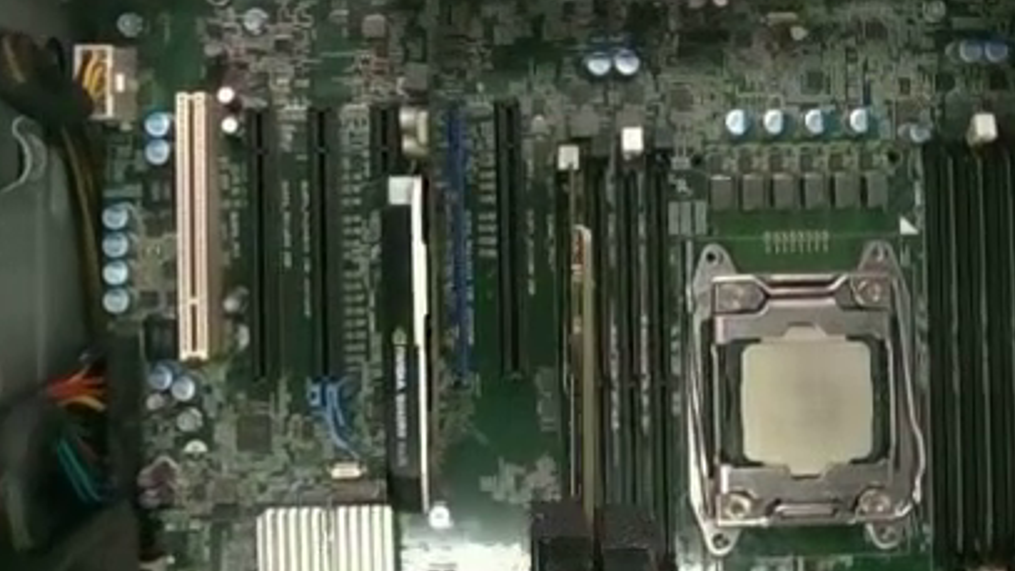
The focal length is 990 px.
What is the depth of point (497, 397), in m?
0.33
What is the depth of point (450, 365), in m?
0.33
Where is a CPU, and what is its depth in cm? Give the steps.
Location: (809, 390)
Endpoints: (806, 327), (806, 475)
Span in the image = 475 − 327 = 148 px
True span ≈ 4.8 cm
Depth = focal length × true span ÷ span in the image = 990 × 4.8 ÷ 148 = 32.1 cm
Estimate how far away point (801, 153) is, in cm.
33.2
